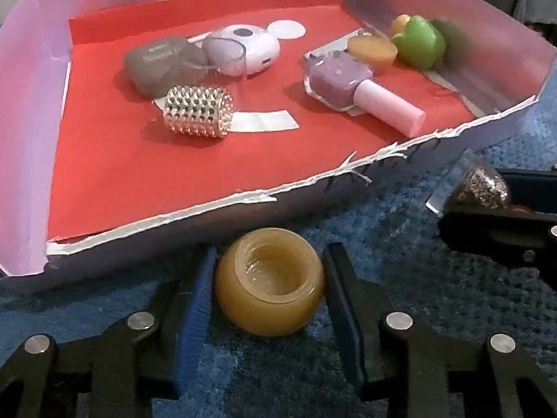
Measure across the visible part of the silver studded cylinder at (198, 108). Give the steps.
True size ≈ 2.5 cm
Edges: (196, 135), (201, 86)
Apparent size = √((201 - 196)² + (135 - 86)²) = 49 px
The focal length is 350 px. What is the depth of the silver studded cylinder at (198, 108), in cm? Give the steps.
Depth = focal length · true size / apparent size = 350 · 2.5 / 49 = 17.9 cm
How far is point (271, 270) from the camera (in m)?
0.110
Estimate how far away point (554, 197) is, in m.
0.116
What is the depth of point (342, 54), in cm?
21.7
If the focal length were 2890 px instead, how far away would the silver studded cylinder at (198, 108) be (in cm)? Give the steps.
Depth = focal length · true size / apparent size = 2890 · 2.5 / 49 = 147.4 cm
